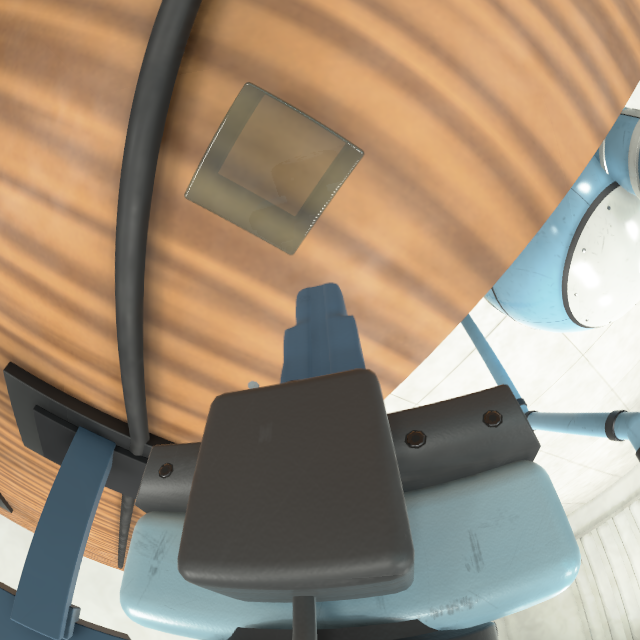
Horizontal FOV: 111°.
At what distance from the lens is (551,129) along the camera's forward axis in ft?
0.54

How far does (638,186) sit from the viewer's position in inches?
11.31

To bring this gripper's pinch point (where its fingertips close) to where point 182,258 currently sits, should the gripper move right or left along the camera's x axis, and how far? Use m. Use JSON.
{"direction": "left", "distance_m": 0.098}

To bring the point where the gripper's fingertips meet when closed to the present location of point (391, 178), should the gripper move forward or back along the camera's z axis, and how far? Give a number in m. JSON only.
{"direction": "forward", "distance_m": 0.032}

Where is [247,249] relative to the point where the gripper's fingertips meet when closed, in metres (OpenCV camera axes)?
(-0.050, -0.042, 0.056)

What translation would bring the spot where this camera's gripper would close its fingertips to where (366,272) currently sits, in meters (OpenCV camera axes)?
(0.031, -0.028, 0.070)

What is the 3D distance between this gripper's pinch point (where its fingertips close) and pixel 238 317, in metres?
0.11

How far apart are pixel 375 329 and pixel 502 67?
0.21 m

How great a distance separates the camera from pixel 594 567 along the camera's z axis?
117.12 inches

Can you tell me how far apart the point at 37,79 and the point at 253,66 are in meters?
0.16

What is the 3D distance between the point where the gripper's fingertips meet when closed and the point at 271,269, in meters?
0.08

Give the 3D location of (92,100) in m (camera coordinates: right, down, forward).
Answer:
(-0.147, -0.142, 0.144)

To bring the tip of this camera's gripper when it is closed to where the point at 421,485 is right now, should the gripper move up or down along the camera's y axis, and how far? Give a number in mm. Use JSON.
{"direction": "down", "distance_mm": 37}

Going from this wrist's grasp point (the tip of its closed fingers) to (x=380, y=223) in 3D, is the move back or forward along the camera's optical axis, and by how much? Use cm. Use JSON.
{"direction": "forward", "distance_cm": 4.9}

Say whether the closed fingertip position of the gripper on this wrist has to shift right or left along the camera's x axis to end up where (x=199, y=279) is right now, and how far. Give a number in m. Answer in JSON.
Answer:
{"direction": "left", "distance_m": 0.088}

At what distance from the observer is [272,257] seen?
218 mm

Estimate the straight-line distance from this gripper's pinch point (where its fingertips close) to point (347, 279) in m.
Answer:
0.08

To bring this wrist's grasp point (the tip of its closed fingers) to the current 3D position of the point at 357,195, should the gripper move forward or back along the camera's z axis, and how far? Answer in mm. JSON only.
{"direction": "forward", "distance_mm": 38}

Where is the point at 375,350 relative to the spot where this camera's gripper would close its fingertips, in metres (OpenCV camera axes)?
(0.044, 0.030, 0.111)

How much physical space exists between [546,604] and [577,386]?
5.32m
